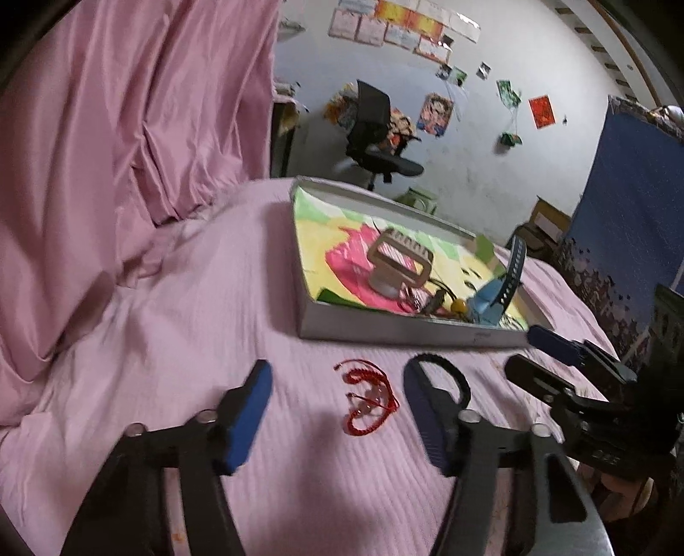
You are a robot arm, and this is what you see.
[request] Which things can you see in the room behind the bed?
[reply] I can see a black office chair, papers and pictures on the wall, and a blue cloth hanging on the right.
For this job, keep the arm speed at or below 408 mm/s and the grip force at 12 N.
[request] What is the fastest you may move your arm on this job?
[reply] 408 mm/s
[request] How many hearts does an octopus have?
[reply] An octopus has three hearts.
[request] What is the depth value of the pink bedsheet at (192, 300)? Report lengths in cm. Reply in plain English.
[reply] From the viewpoint of this photo, the pink bedsheet at (192, 300) is 17.0cm away.
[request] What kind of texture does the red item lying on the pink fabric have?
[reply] Twisted, like braided cord
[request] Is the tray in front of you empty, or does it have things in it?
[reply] It has several small items in it.
